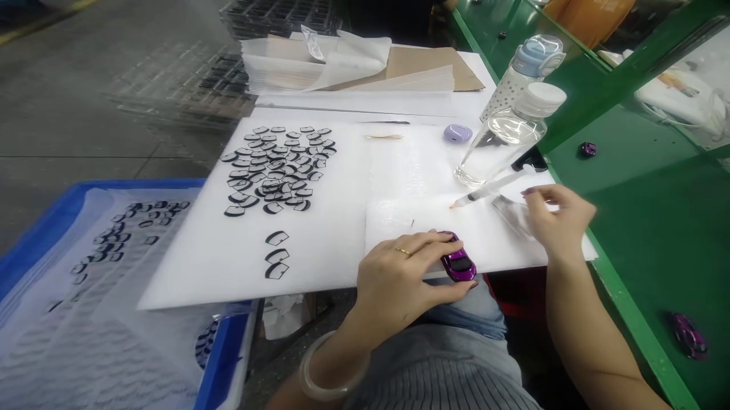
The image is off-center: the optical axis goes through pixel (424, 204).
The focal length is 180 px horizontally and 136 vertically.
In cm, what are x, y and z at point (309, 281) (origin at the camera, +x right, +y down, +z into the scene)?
(-13.7, 12.2, 21.6)

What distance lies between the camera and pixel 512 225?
289mm

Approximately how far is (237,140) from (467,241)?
432mm

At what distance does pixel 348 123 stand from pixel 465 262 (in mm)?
386

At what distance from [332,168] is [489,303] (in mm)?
464

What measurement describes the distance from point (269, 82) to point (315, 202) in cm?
38.4

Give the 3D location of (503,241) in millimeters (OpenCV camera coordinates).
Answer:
(125, 77, 286)

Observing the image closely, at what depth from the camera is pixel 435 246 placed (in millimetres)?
176

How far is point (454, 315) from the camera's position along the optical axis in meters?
0.343

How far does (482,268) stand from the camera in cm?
26.0

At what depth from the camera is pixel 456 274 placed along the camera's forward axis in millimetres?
191

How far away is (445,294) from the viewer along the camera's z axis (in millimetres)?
170

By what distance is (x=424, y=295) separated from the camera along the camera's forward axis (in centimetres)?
16.2

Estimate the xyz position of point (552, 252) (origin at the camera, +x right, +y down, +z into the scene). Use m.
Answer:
(0.154, 0.076, 0.218)

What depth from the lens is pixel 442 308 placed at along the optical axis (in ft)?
1.137

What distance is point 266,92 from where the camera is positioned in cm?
37.3
